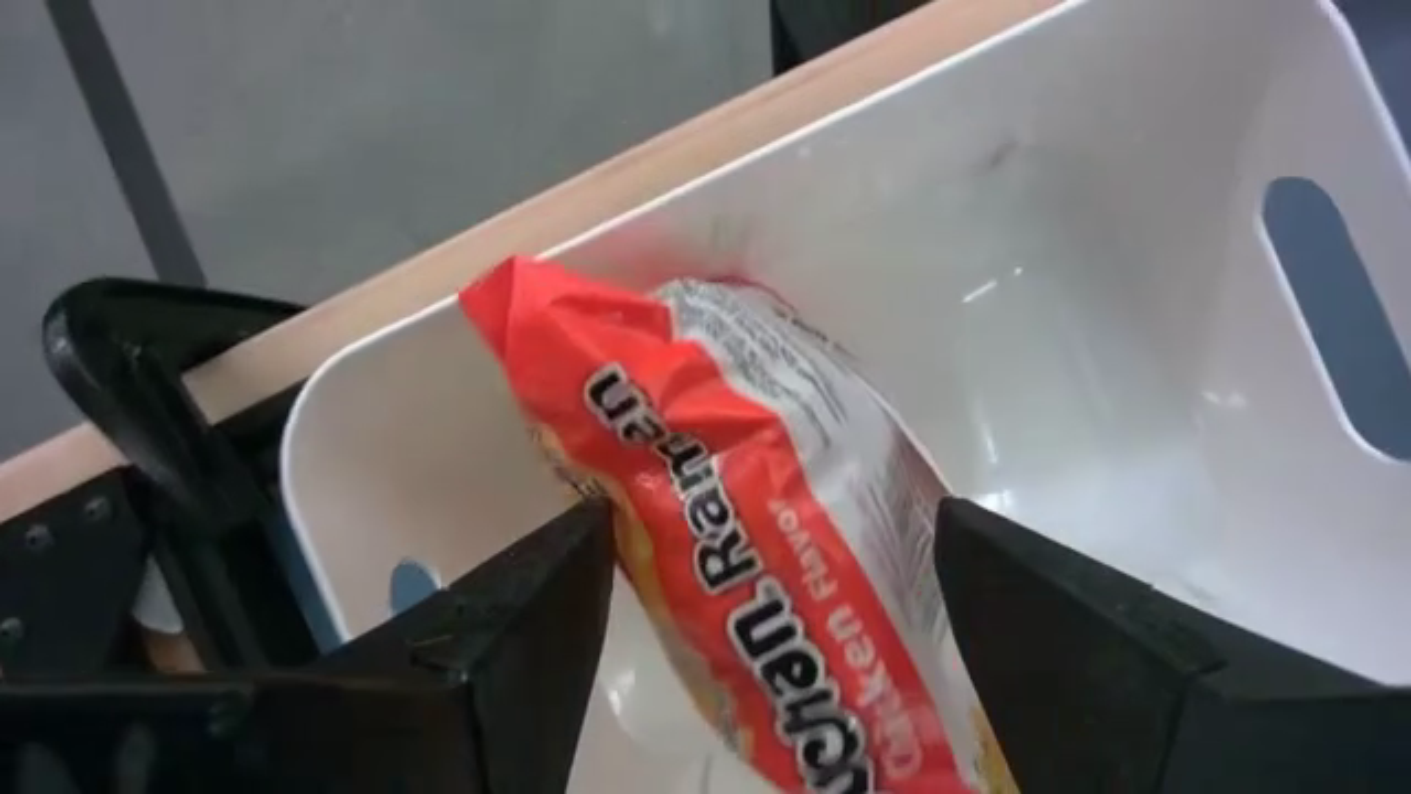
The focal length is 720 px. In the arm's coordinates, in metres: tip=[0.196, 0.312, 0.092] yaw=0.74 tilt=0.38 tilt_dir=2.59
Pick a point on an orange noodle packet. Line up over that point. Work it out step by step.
Orange noodle packet: at (759, 550)
Spot straight below the gripper: (777, 528)
Error right in the picture ≈ -0.002 m
Error up in the picture ≈ -0.001 m
Picture right, in the arm's axes = (cos(yaw), sin(yaw)) = (cos(0.74), sin(0.74)) = (0.738, 0.674)
Picture up, in the arm's axes = (-sin(yaw), cos(yaw)) = (-0.674, 0.738)
Move = error right × picture right + error up × picture up = -0.002 × (0.738, 0.674) + (-0.001) × (-0.674, 0.738) = (-0.001, -0.002) m
Target = tip + move = (0.196, 0.312) + (-0.001, -0.002) = (0.195, 0.310) m
Distance to move = √((-0.001)² + (-0.002)²) = 0.002 m
Lined up before moving (within 0.02 m)? 0.002 < 0.02, so yes
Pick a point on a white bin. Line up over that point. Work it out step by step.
White bin: at (1147, 263)
Spot straight below the gripper: (777, 528)
Error right in the picture ≈ 0.095 m
Error up in the picture ≈ 0.057 m
Picture right, in the arm's axes = (cos(yaw), sin(yaw)) = (cos(0.74), sin(0.74)) = (0.738, 0.674)
Picture up, in the arm's axes = (-sin(yaw), cos(yaw)) = (-0.674, 0.738)
Move = error right × picture right + error up × picture up = 0.095 × (0.738, 0.674) + 0.057 × (-0.674, 0.738) = (0.032, 0.106) m
Target = tip + move = (0.196, 0.312) + (0.032, 0.106) = (0.228, 0.418) m
Distance to move = √(0.032² + 0.106²) = 0.111 m
Lined up before moving (within 0.02 m)? 0.111 ≥ 0.02, so no
